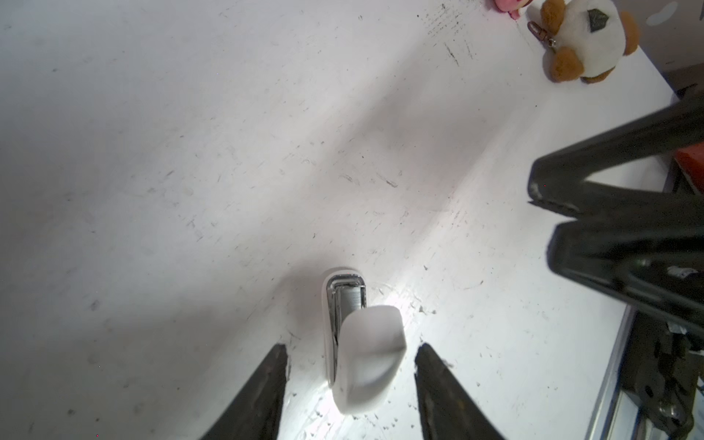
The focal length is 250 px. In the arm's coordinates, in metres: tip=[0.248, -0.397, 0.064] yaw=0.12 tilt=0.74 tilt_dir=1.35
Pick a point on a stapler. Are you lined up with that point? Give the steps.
Stapler: at (367, 366)
Spot straight below the gripper: (321, 330)
Offset right in the image ≈ 0.009 m
Offset up in the image ≈ -0.004 m
Image right, in the arm's axes = (cos(yaw), sin(yaw)) = (cos(0.12), sin(0.12)) = (0.993, 0.120)
Image up, in the arm's axes = (-sin(yaw), cos(yaw)) = (-0.120, 0.993)
Move = offset right × image right + offset up × image up = 0.009 × (0.993, 0.120) + (-0.004) × (-0.120, 0.993) = (0.009, -0.003) m
New position = tip + move = (0.248, -0.397) + (0.009, -0.003) = (0.257, -0.400) m
Distance to move = √(0.009² + (-0.003)²) = 0.009 m
Lined up (within 0.02 m)? 0.009 < 0.02, so yes
